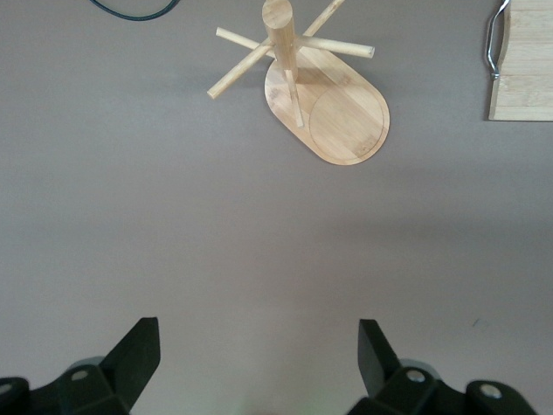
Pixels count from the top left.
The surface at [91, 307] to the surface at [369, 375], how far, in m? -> 0.670 m
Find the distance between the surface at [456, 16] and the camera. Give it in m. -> 0.514 m
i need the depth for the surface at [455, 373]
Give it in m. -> 0.633 m
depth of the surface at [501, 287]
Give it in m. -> 0.593 m
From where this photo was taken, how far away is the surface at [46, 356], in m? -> 0.687 m
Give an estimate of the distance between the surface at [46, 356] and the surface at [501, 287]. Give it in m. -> 0.890 m
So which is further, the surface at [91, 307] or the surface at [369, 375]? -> the surface at [91, 307]
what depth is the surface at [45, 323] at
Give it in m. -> 0.671 m
